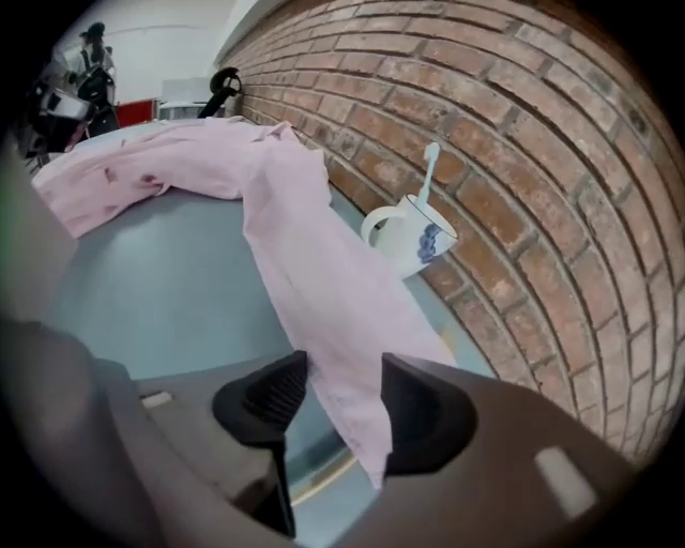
What's the 3D distance the spot at (495, 249) to the white spoon at (431, 158)? Give it in metres. A rough figure will do. Format: JSON
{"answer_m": 0.15}

What's the 3D distance the spot at (414, 280) to the mug at (412, 236)? Give it in metres. A rough figure will do. Format: JSON
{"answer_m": 0.10}

What's the 3D distance the spot at (439, 253) to the spot at (456, 333)? Give it in metres. A rough figure will do. Format: JSON
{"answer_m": 0.14}

